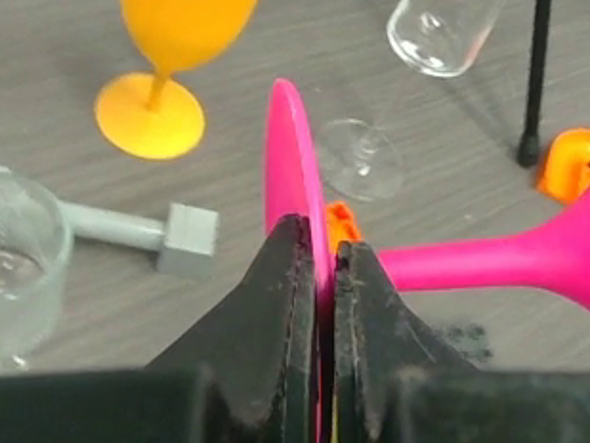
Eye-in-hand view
<question>Under 30 cm from the camera, the point at (361, 46)? (yes/no)</question>
<answer>no</answer>
<question>Determine the distance from the point at (520, 50) to the point at (214, 35). Answer in cm. Round it.</question>
<answer>39 cm</answer>
<question>The point at (361, 46) to the point at (371, 212), how far in cm? Round it.</question>
<answer>17 cm</answer>
<question>what depth is the point at (520, 50) at
Answer in cm. Round it.</question>
<answer>76 cm</answer>
<question>Which one's nearer, the point at (33, 346) or the point at (537, 251)?</question>
<answer>the point at (537, 251)</answer>
<question>How far is the point at (172, 109) from me, looking through this camera in cm? Round it.</question>
<answer>59 cm</answer>
<question>The point at (371, 212) or the point at (214, 35), which one's closer?</question>
<answer>the point at (214, 35)</answer>
<question>how far the point at (33, 346) from the point at (537, 251)
Answer in cm. Round it.</question>
<answer>33 cm</answer>
